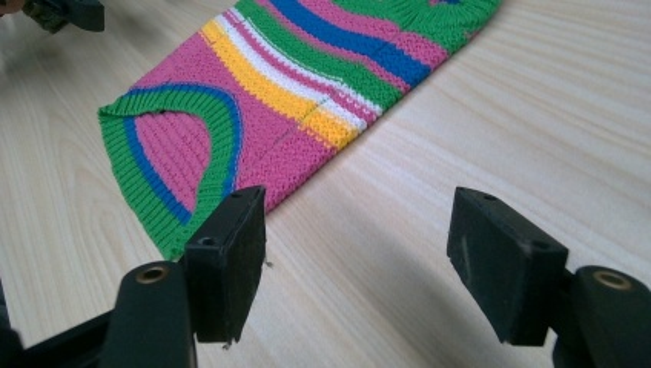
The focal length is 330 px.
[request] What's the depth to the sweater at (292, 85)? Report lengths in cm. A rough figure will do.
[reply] approximately 19 centimetres
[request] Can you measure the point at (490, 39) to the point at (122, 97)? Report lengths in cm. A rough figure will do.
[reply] approximately 24 centimetres
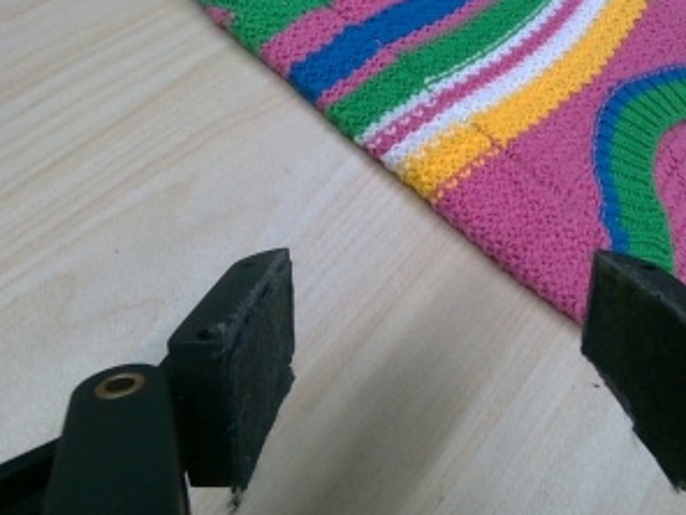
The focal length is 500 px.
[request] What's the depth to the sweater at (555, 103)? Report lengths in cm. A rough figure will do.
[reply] approximately 17 centimetres
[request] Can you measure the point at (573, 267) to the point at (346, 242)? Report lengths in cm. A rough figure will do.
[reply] approximately 7 centimetres
